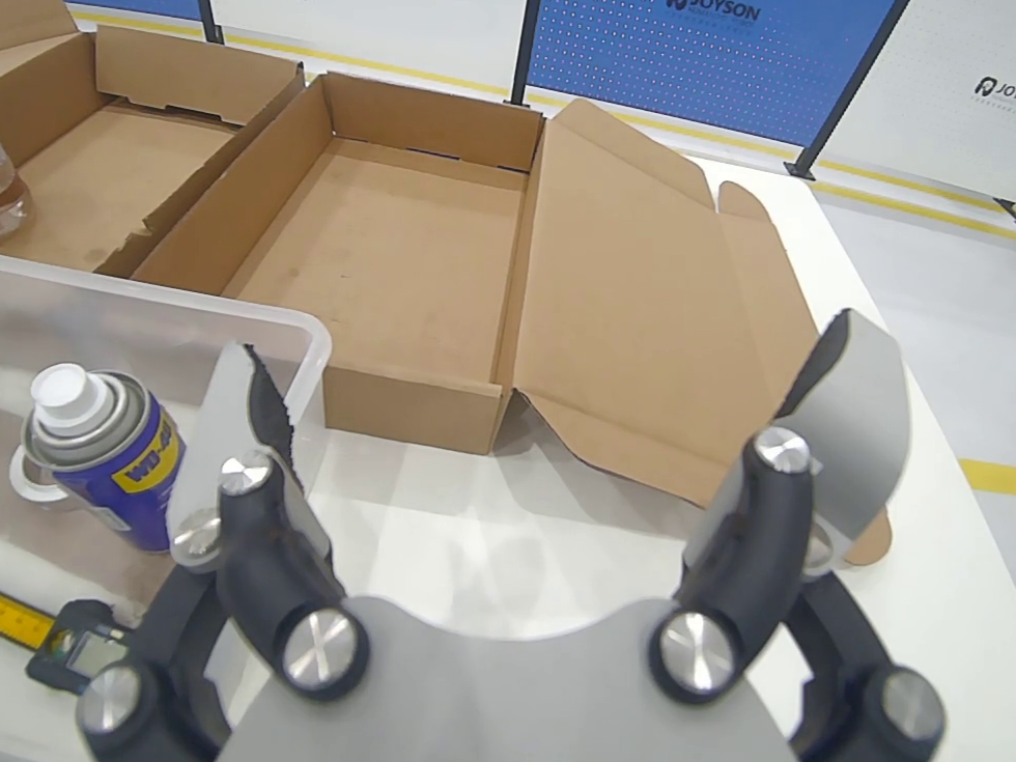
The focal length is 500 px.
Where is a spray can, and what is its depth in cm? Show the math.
Pixel: (116, 455)
Endpoints: (76, 496), (153, 395)
Size in pixels = √((153 - 76)² + (496 - 395)²) = 127 px
True size ≈ 4.6 cm
Depth = focal length · true size / size in pixels = 500 · 4.6 / 127 = 18.1 cm
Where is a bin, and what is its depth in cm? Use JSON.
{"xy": [116, 302], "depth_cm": 22.3}
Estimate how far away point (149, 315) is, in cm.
22.7
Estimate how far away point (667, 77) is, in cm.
224.8
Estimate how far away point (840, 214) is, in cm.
215.9
